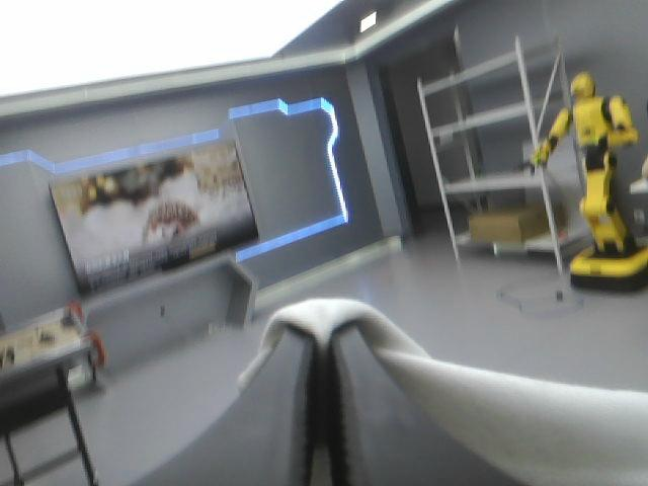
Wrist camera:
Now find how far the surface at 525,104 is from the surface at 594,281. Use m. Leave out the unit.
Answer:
1.69
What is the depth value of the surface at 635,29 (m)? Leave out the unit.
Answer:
3.37
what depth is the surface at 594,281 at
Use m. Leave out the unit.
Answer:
3.13
